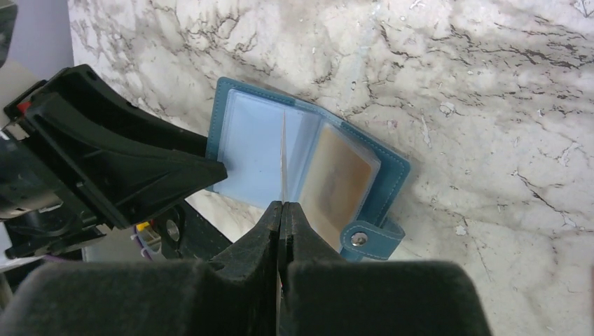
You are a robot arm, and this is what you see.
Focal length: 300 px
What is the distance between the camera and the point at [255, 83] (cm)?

Around 25.7 cm

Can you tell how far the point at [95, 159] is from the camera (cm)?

Around 19.2 cm

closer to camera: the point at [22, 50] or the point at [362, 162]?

The point at [362, 162]

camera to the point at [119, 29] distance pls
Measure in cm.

Around 38.2 cm

